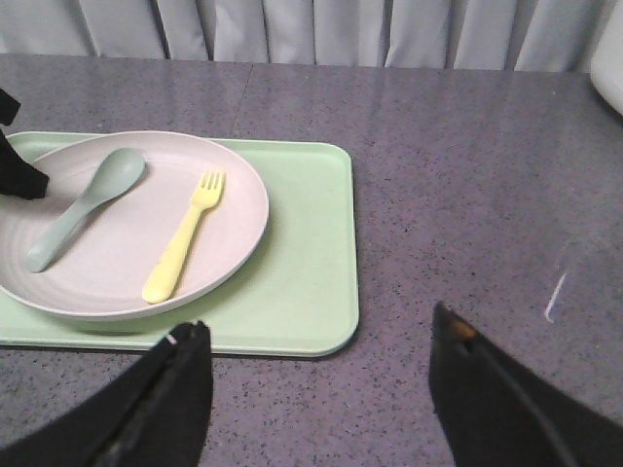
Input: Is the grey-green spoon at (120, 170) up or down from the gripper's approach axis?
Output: Down
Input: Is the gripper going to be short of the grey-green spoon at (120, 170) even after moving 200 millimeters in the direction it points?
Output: Yes
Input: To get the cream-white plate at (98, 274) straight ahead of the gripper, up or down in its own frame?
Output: Down
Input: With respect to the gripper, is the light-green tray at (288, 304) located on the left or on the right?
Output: Left
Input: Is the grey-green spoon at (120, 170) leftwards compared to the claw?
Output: Yes
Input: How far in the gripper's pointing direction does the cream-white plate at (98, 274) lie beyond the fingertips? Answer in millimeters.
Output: 243 millimeters
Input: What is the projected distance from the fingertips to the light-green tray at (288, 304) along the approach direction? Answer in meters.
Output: 0.220 meters
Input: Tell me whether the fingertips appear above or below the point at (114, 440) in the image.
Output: Above
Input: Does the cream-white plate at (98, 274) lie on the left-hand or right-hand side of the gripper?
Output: Left
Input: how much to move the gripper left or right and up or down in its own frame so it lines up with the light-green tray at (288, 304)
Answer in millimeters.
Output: 20 millimeters left; 114 millimeters down
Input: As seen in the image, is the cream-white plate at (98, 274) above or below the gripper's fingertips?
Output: Above
